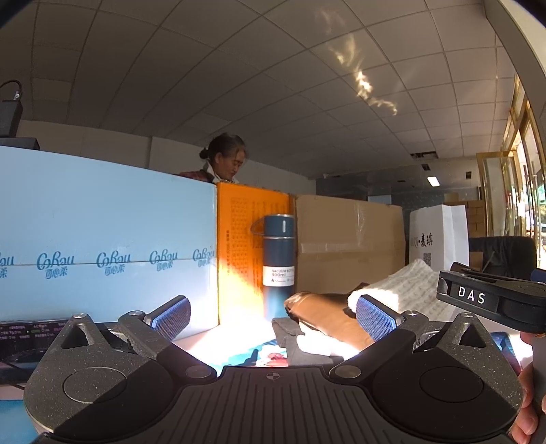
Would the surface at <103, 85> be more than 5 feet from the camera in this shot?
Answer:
Yes
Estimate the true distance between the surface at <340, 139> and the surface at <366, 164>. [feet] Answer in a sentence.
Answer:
The straight-line distance between the surface at <340, 139> and the surface at <366, 164> is 4.6 feet.
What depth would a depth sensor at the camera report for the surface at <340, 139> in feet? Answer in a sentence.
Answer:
Seen from the camera, the surface at <340, 139> lies at a depth of 12.8 feet.
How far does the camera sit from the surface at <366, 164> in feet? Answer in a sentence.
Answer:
Seen from the camera, the surface at <366, 164> lies at a depth of 16.5 feet.
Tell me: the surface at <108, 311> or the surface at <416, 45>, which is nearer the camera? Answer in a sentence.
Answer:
Of the surface at <108, 311> and the surface at <416, 45>, nearest the camera position is the surface at <108, 311>.
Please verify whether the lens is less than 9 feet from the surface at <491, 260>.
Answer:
Yes
